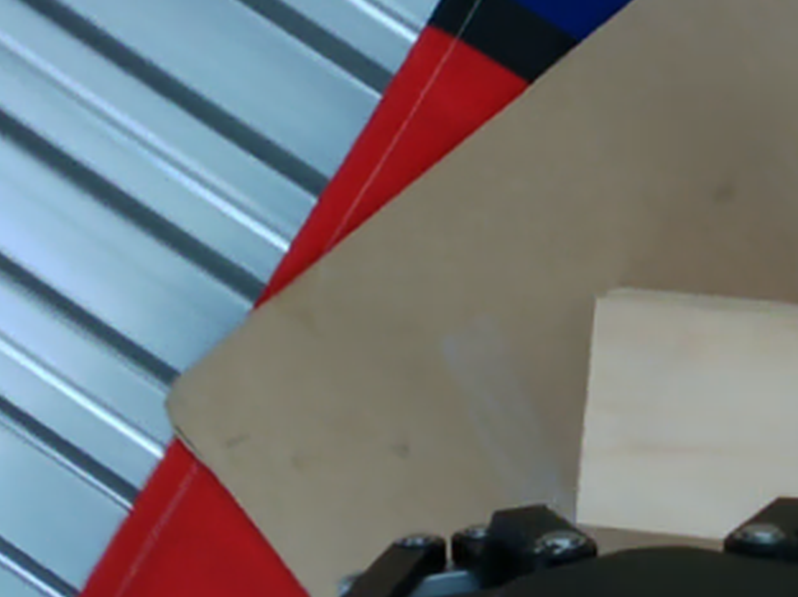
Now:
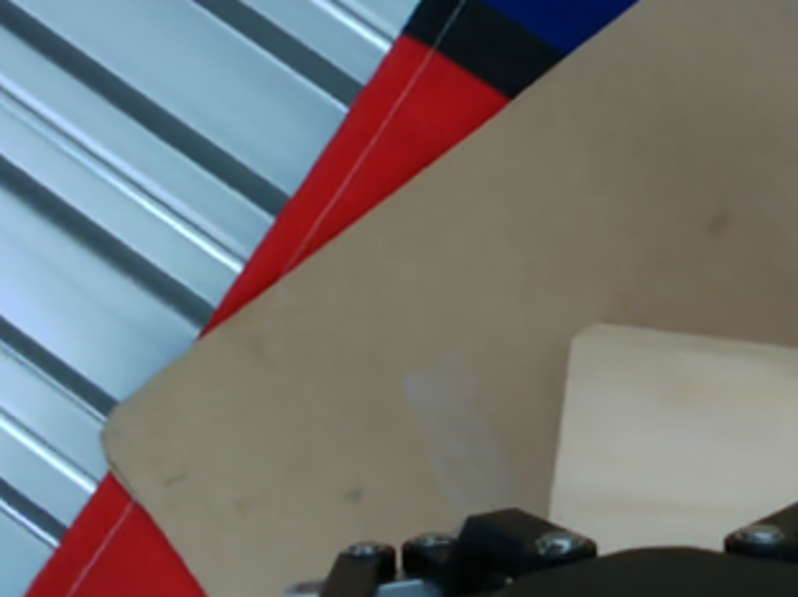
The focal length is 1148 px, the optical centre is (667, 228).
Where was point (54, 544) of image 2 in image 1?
[128, 506]
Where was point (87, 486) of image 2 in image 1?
[156, 451]
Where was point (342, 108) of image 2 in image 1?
[376, 95]
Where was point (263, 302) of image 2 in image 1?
[310, 276]
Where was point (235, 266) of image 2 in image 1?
[282, 244]
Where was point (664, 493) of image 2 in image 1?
[683, 439]
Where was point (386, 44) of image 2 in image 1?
[413, 35]
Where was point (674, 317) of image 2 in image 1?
[687, 280]
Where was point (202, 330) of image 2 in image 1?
[255, 303]
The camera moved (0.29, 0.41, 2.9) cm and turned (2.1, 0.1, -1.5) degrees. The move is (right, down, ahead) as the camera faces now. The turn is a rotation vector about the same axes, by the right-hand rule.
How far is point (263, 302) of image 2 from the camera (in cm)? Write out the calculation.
In image 1: (310, 276)
Lens distortion: small
Corrected for the turn = (310, 276) rotated by (-2.1, -0.1, 1.5) degrees = (305, 309)
Shift in x = 305 - 263 = 42 px
Pixels from centre = 305 - 667 = -362 px
Depth = (focal length · move right - pixels from centre · move ahead) / shift = (1148 · 0.29 - (-362) · 2.9) / 42 = (332.92 - (-1049.8)) / 42 = 1382.72 / 42 = 32.9 cm
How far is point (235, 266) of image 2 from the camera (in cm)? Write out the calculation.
In image 1: (282, 244)
Lens distortion: small
Corrected for the turn = (282, 244) rotated by (-2.1, -0.1, 1.5) degrees = (279, 276)
Shift in x = 279 - 235 = 44 px
Pixels from centre = 279 - 667 = -388 px
Depth = (focal length · move right - pixels from centre · move ahead) / shift = (1148 · 0.29 - (-388) · 2.9) / 44 = (332.92 - (-1125.2)) / 44 = 1458.12 / 44 = 33.1 cm
